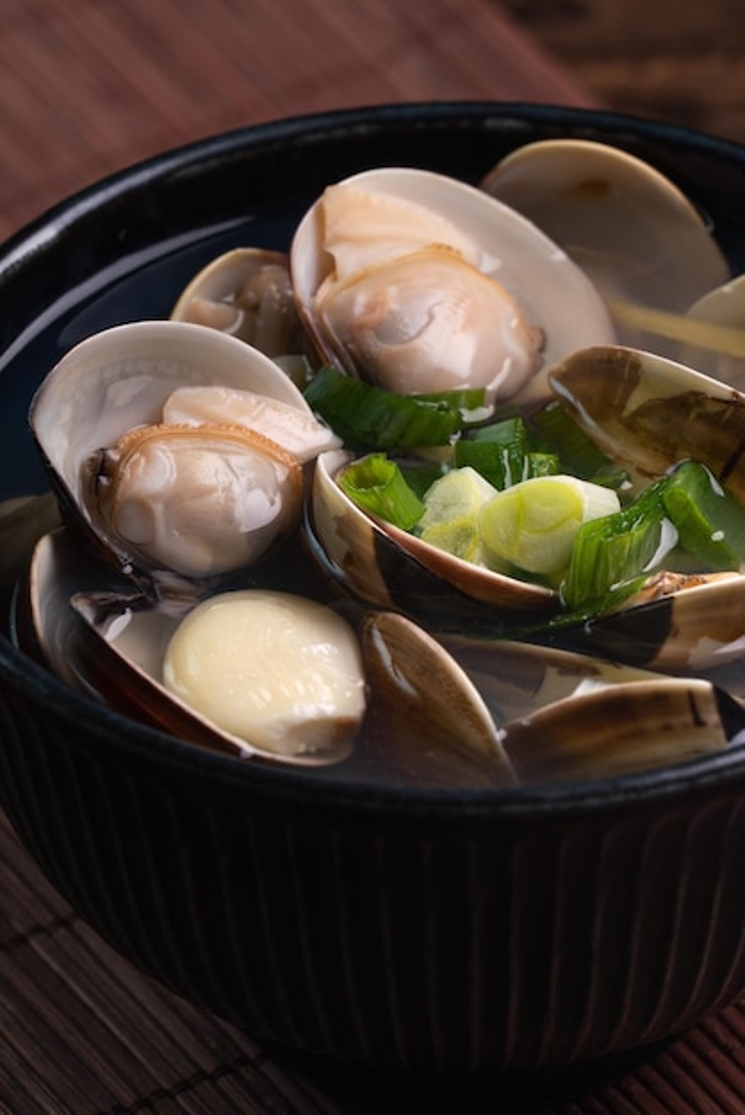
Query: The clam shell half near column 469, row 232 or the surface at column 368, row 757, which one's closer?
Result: The surface at column 368, row 757.
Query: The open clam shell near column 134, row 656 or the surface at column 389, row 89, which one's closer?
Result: The open clam shell near column 134, row 656.
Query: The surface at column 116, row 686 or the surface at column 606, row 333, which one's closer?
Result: The surface at column 116, row 686.
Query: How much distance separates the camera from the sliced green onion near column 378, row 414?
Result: 34.7 cm.
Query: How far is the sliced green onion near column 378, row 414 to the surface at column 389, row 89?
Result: 15.7 cm.
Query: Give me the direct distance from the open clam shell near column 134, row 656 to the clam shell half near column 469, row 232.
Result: 9.1 cm.
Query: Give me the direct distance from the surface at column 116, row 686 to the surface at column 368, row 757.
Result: 3.2 cm.
